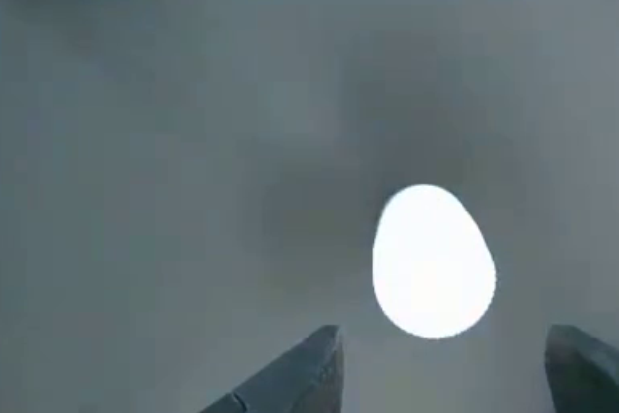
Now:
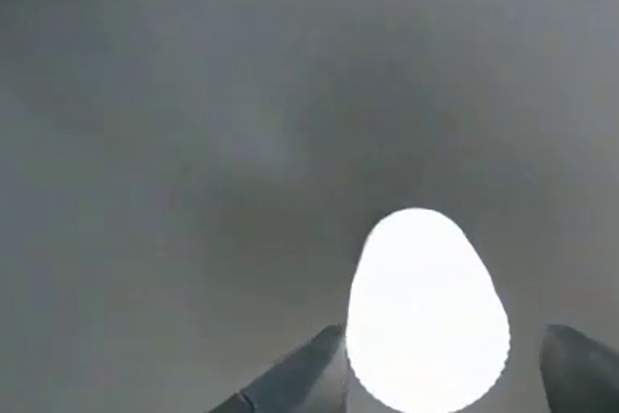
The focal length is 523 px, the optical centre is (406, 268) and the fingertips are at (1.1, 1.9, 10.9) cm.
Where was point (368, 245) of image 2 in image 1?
[387, 214]
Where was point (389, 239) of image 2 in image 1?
[401, 212]
